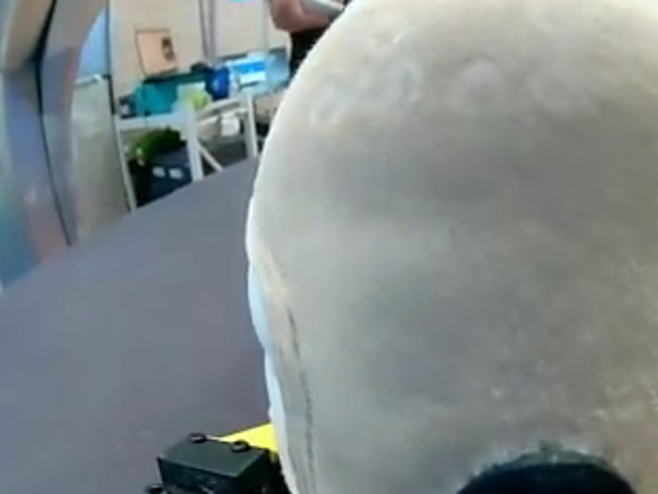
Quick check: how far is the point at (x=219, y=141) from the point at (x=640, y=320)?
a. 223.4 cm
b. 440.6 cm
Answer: a
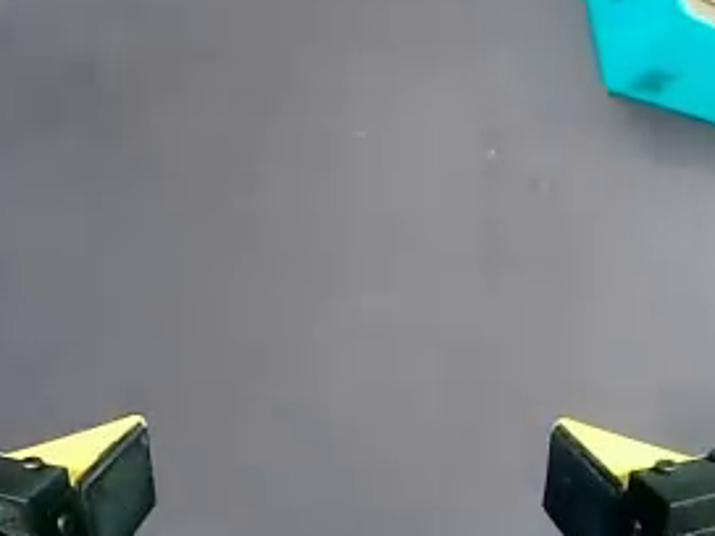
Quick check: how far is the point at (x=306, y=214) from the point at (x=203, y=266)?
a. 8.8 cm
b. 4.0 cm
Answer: a
